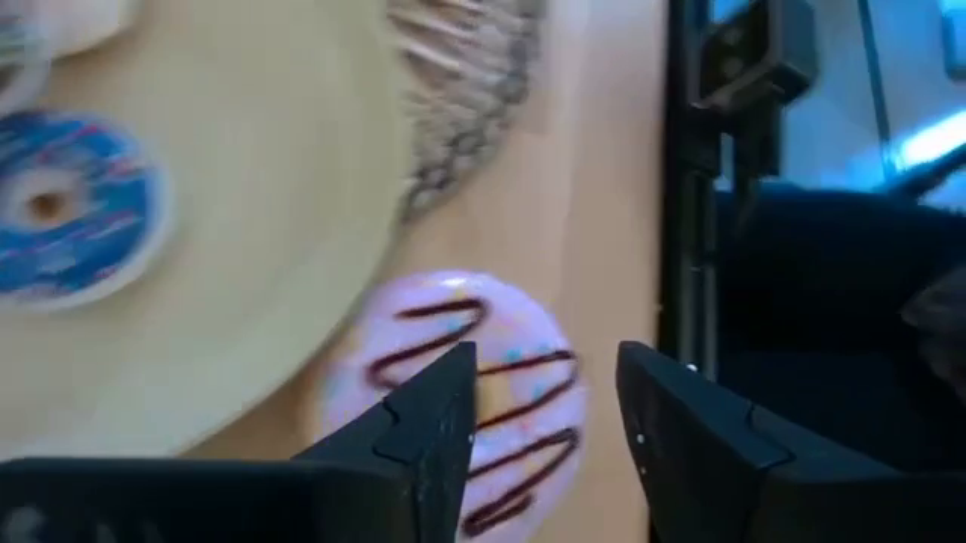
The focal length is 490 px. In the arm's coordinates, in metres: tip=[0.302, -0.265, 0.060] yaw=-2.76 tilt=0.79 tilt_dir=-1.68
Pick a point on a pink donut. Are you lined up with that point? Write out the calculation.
Pink donut: at (433, 309)
Spot straight below the gripper: (468, 380)
Error right in the picture ≈ -0.012 m
Error up in the picture ≈ 0.019 m
Picture right, in the arm's axes = (cos(yaw), sin(yaw)) = (cos(-2.76), sin(-2.76)) = (-0.928, -0.372)
Picture up, in the arm's axes = (-sin(yaw), cos(yaw)) = (0.372, -0.928)
Move = error right · picture right + error up · picture up = -0.012 · (-0.928, -0.372) + 0.019 · (0.372, -0.928) = (0.018, -0.013) m
Goal = tip + move = (0.302, -0.265) + (0.018, -0.013) = (0.320, -0.278) m
Distance to move = √(0.018² + (-0.013)²) = 0.022 m
Lined up (within 0.02 m)? 0.022 ≥ 0.02, so no
